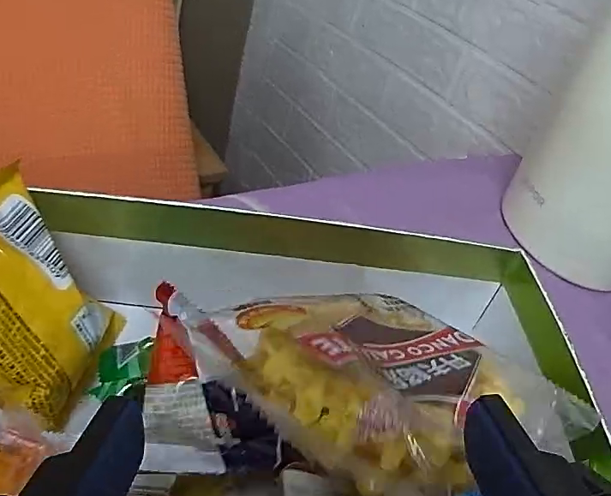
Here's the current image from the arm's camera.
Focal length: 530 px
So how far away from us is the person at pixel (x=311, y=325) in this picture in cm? person not visible
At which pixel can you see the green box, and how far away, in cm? (x=554, y=321), 21.8 cm
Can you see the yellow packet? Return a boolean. true
